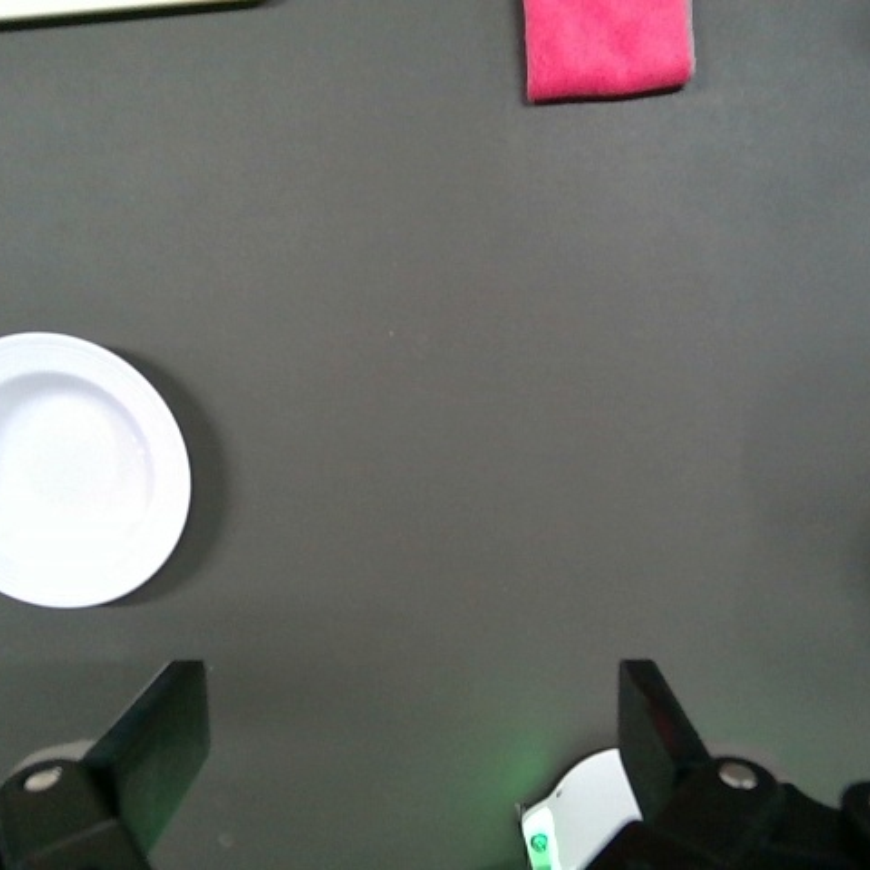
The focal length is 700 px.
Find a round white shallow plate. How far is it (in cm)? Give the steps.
Position in the image: (51, 454)
Edge pixels: (52, 334), (52, 606)
Span in the image = 606 − 334 = 272 px
True span ≈ 22.0 cm
Depth = focal length × true span / span in the image = 700 × 22.0 / 272 = 56.6 cm
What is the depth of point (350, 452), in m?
0.57
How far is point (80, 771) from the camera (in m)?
0.11
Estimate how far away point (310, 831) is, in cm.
62.7
